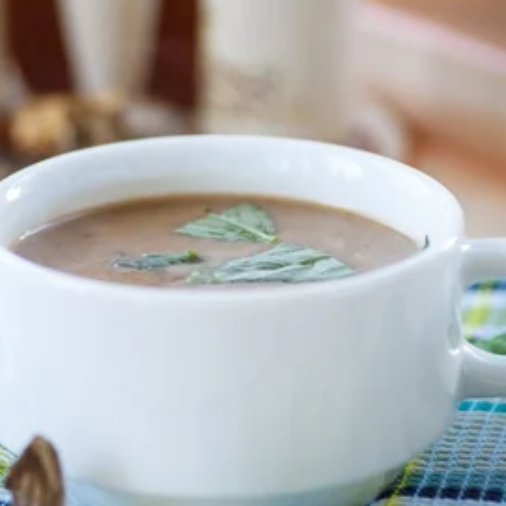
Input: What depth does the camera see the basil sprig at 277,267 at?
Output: 25.8 in.
